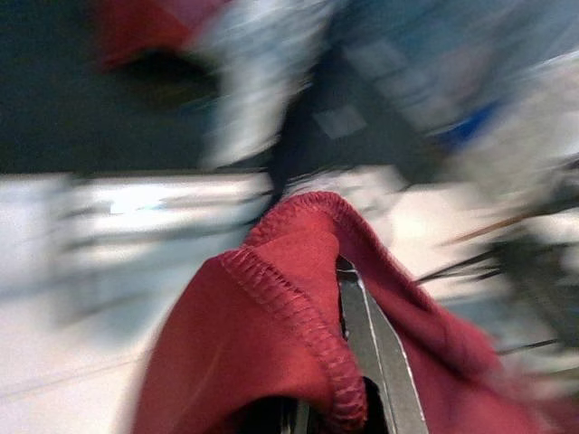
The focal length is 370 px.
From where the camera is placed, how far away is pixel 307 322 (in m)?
0.06

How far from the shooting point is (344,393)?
0.06 meters

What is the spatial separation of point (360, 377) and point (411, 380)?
0.01 meters

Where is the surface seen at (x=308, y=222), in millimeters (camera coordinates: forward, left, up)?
(95, -5, -2)

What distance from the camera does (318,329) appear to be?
0.06 meters

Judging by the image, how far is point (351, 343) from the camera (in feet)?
0.21

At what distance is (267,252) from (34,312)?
1012 mm

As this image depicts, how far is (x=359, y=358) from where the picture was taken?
2.52 inches

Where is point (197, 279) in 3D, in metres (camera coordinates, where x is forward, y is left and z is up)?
(0.078, 0.020, -0.014)

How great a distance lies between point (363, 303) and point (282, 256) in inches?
0.73

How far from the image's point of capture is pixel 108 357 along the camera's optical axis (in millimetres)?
851

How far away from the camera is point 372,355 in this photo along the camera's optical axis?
0.07 meters

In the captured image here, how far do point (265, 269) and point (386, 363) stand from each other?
0.091 ft

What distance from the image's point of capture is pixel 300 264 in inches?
2.84

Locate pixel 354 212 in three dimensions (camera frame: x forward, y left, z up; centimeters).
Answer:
(10.9, -1.9, 0.1)

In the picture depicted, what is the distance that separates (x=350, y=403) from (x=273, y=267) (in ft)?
0.09

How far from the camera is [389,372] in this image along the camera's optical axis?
0.06 meters
